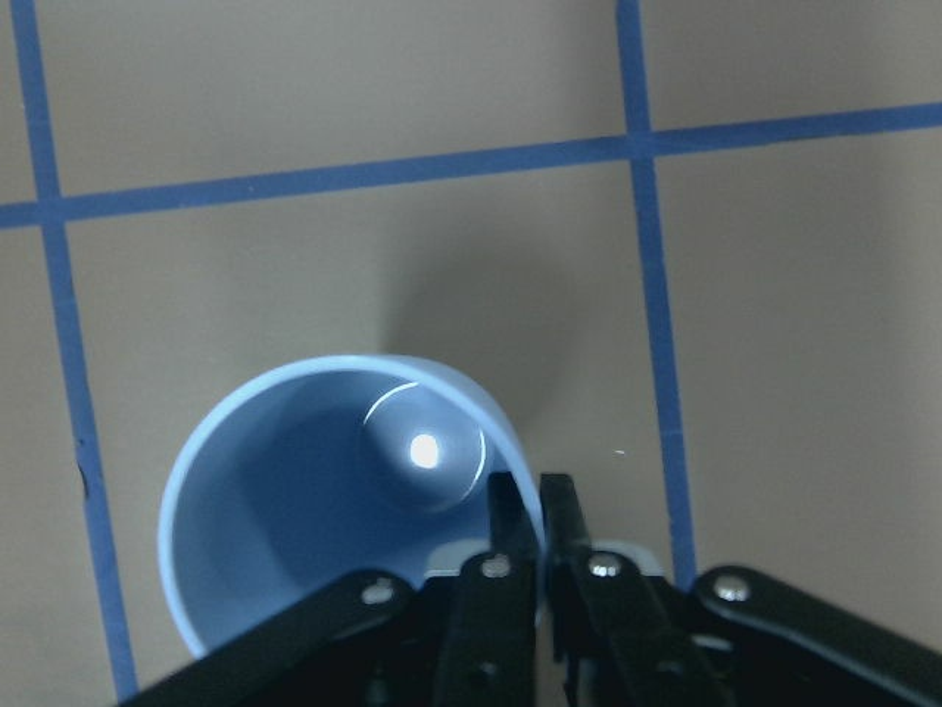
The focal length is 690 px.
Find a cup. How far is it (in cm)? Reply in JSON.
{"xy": [296, 500], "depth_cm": 20.6}
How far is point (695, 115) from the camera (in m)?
0.27
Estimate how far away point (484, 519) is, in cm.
25.6
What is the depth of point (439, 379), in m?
0.16
